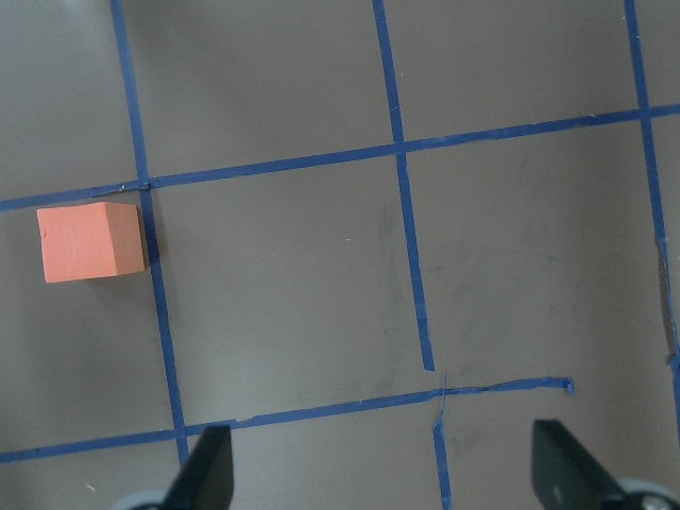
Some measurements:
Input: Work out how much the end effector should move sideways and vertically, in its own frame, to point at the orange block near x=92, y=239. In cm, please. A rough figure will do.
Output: You'd move 22 cm to the left and 5 cm up.
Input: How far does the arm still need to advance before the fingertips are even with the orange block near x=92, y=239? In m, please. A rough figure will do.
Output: 0.25 m more.
